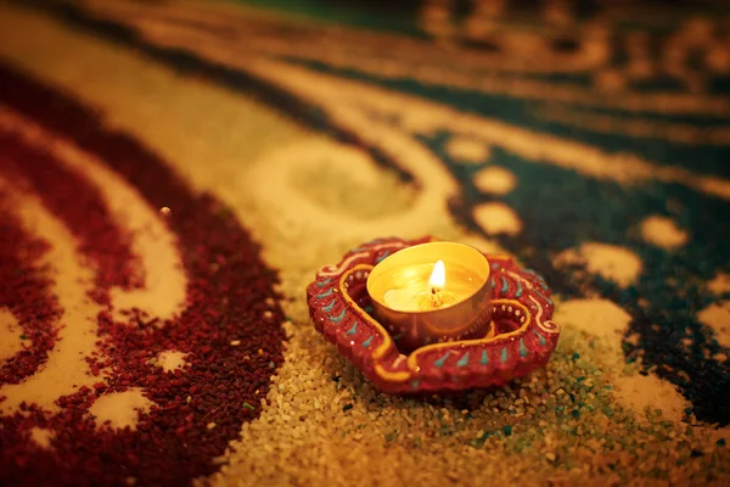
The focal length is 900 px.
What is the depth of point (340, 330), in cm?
28.0
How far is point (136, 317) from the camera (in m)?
0.32
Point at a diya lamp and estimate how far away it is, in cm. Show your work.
Pixel: (433, 315)
Edge pixels: (307, 298), (557, 330)
Apparent size = √((557 − 307)² + (330 − 298)²) = 252 px
Real size ≈ 8.0 cm
Depth = focal length × real size / apparent size = 900 × 8.0 / 252 = 28.6 cm
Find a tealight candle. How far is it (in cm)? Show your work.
Pixel: (432, 294)
Edge pixels: (370, 297), (487, 290)
Apparent size = √((487 − 370)² + (297 − 290)²) = 117 px
Real size ≈ 3.8 cm
Depth = focal length × real size / apparent size = 900 × 3.8 / 117 = 29.2 cm
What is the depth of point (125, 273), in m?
0.34
